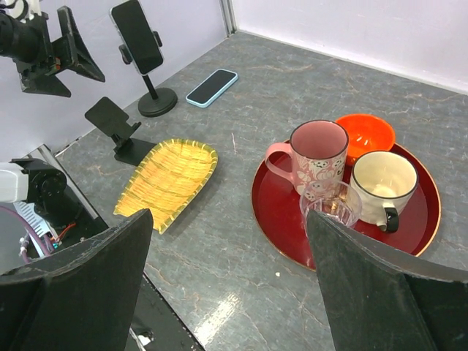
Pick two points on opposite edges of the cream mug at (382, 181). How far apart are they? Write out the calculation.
True size ≈ 11.2 cm
Edges: (365, 221), (395, 154)
Size in pixels = sqrt((395 - 365)^2 + (221 - 154)^2) = 73 px
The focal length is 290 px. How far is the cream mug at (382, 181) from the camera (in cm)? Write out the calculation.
Distance from the camera = focal length * true size / size in pixels = 290 * 11.2 / 73 = 44.5 cm
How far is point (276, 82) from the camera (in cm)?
75.1
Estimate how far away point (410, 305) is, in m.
0.063
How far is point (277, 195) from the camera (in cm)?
52.8
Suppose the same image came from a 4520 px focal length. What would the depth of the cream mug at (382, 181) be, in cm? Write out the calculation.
Distance from the camera = focal length * true size / size in pixels = 4520 * 11.2 / 73 = 693.5 cm
